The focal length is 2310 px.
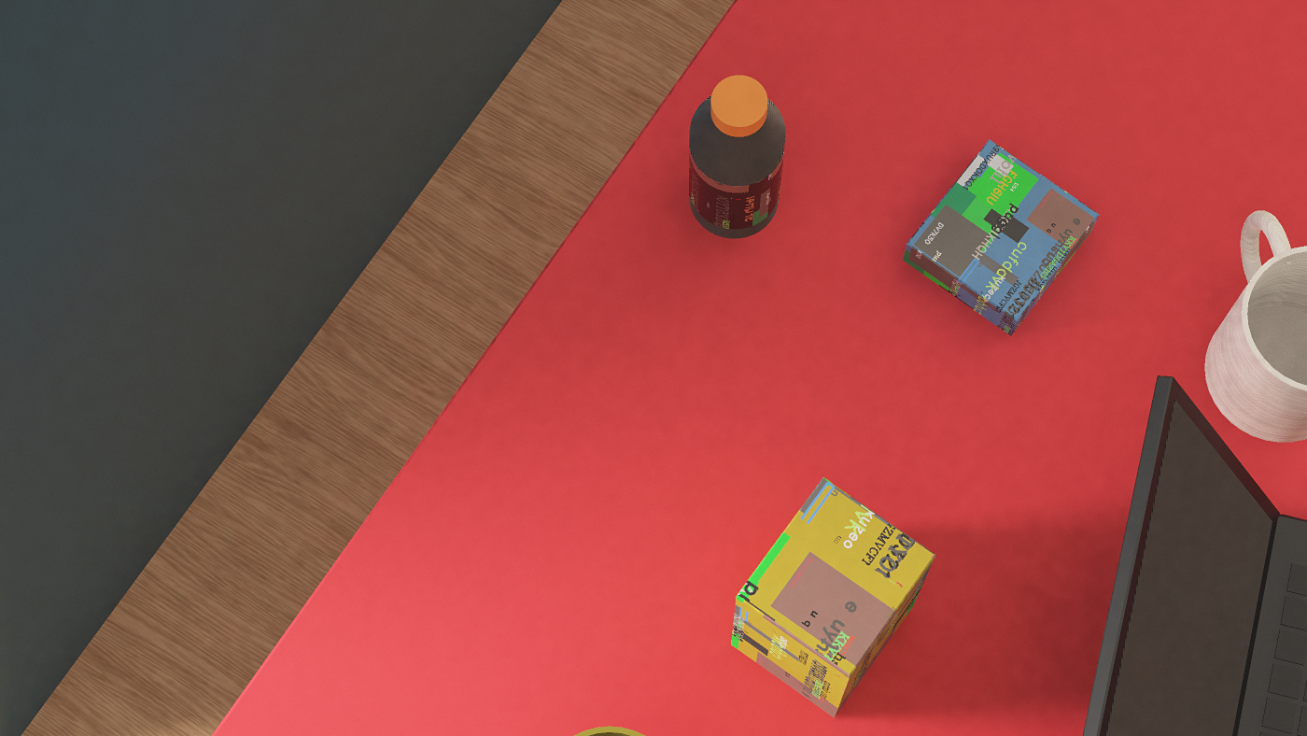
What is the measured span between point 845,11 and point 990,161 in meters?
0.14

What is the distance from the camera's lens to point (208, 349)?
6.310ft

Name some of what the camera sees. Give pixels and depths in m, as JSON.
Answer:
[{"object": "box", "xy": [829, 596], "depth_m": 1.145}, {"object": "mug", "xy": [1273, 334], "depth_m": 1.310}]

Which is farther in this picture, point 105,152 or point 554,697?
point 105,152

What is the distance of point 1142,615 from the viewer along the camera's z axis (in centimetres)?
110.0

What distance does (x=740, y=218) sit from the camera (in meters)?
1.31

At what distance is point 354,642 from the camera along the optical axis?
49.80 inches

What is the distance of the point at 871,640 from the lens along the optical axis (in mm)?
1138

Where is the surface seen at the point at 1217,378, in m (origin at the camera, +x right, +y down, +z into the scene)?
(0.313, 0.006, 1.282)

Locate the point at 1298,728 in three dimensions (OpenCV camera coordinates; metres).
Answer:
(0.344, 0.193, 1.232)

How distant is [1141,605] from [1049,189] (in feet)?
1.00

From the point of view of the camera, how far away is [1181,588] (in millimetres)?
1144

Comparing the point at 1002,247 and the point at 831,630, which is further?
the point at 1002,247

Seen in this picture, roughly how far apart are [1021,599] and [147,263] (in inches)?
29.93

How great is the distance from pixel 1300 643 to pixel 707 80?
466 millimetres

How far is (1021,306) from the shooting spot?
1.29 metres

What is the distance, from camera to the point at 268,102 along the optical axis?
1752 mm

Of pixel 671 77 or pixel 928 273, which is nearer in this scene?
pixel 928 273
